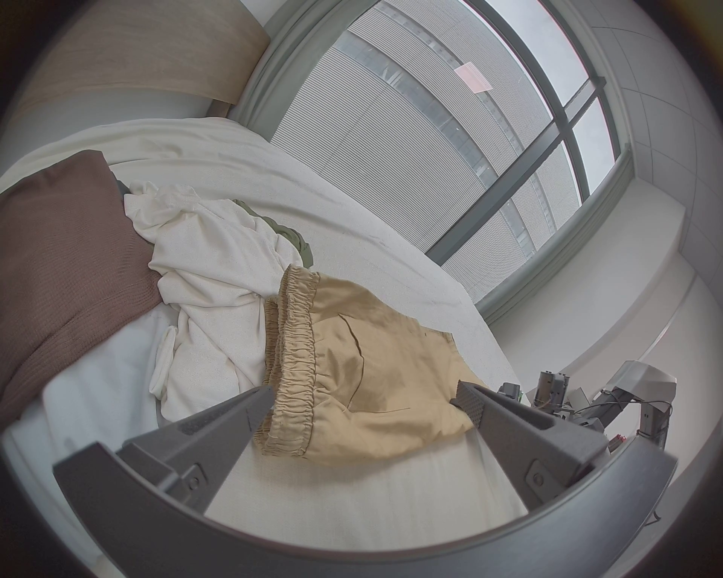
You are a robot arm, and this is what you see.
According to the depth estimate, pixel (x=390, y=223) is one thousand two hundred sixty-eight millimetres from the camera.
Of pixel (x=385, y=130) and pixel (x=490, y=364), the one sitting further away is pixel (x=385, y=130).
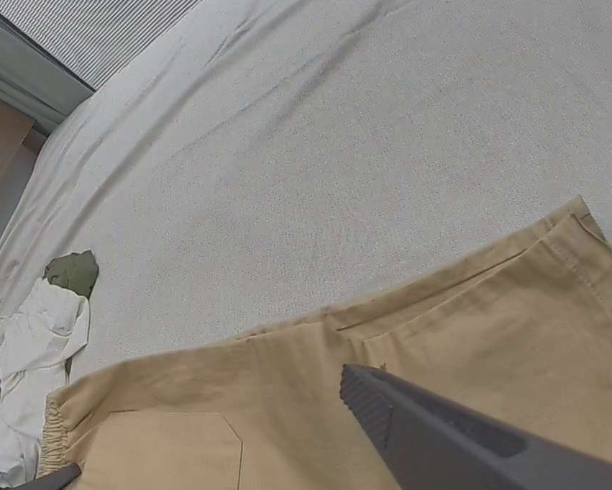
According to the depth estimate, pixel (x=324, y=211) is three hundred seven millimetres from the camera.
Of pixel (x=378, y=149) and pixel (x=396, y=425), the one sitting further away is pixel (x=378, y=149).
